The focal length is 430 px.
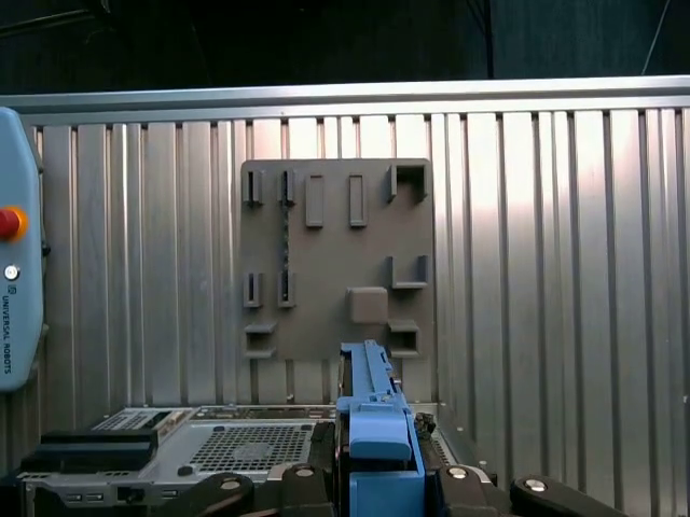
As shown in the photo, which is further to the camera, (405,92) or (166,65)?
(166,65)

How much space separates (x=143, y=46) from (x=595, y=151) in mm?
1314

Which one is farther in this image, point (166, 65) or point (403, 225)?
point (166, 65)

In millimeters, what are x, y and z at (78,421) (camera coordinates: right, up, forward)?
(-295, -175, 467)

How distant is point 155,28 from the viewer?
4.198 ft

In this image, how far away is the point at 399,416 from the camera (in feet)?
0.421

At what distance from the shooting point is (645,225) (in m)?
0.467

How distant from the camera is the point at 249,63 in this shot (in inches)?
49.70

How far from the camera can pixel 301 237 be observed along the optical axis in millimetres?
458

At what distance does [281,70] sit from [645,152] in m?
1.046

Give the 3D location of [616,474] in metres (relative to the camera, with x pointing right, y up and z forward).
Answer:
(0.297, -0.232, 0.462)

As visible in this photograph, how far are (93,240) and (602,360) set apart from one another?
576 millimetres

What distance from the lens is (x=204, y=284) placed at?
46.8cm

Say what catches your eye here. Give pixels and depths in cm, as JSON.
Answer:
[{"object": "pendant", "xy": [16, 279], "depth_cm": 42.8}, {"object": "holder plate", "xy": [334, 260], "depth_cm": 45.8}]

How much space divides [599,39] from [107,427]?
4.900 feet

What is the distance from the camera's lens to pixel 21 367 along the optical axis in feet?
1.413

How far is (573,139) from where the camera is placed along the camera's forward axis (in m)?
0.468
